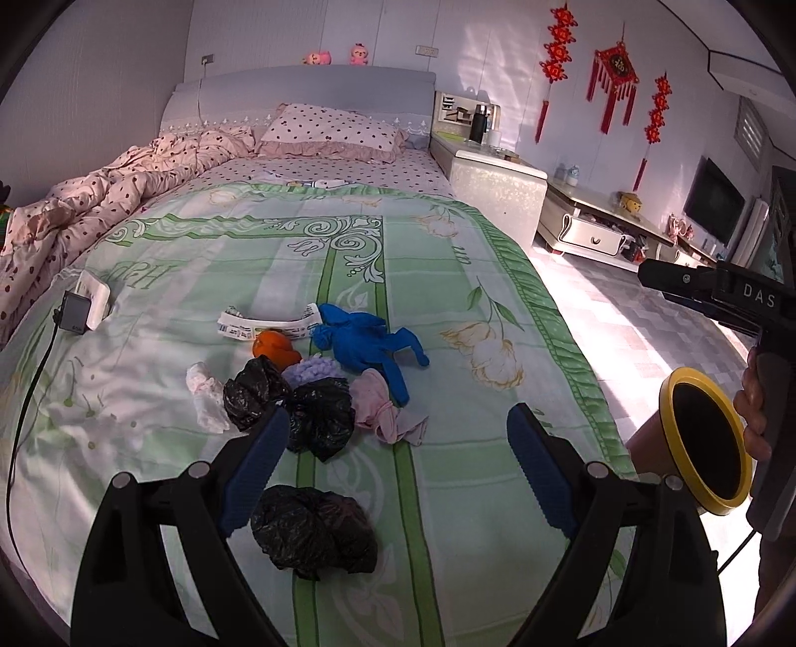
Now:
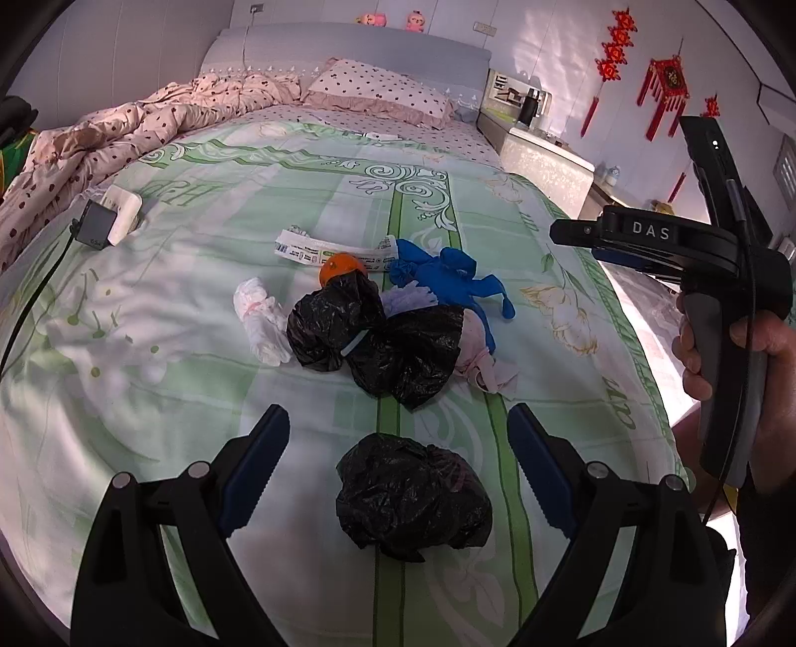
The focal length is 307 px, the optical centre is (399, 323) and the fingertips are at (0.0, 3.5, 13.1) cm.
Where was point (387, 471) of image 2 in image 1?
[279, 513]
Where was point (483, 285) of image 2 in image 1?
[395, 339]
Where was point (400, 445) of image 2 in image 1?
[294, 494]
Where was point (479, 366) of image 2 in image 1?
[379, 420]
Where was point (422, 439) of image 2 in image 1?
[331, 485]
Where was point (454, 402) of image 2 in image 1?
[364, 451]
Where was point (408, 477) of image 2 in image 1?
[292, 517]
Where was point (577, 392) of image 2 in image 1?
[493, 429]
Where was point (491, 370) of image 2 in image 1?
[392, 422]
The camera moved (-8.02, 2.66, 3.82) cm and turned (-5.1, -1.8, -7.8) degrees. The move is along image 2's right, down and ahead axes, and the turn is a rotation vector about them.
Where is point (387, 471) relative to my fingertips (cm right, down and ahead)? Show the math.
Same point in image 1: (279, 513)
Lens distortion: too large to triangulate
Depth by eye: about 12.6 cm
Right of the camera: about -0.6 cm
Down from the camera: about 6.7 cm
Offset = (right, down, depth) - fingertips = (-0.6, 6.7, 12.6) - (0.0, 3.5, 13.1) = (-0.6, 3.2, -0.5) cm
Between the fingers? no
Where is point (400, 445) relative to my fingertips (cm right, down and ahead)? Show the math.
Same point in image 1: (294, 494)
Lens distortion: too large to triangulate
Depth by eye: about 14.3 cm
Right of the camera: about 0.0 cm
Down from the camera: about 6.1 cm
Offset = (right, down, depth) - fingertips = (0.0, 6.1, 14.3) - (0.0, 3.5, 13.1) = (0.0, 2.6, 1.2) cm
Between the fingers? no
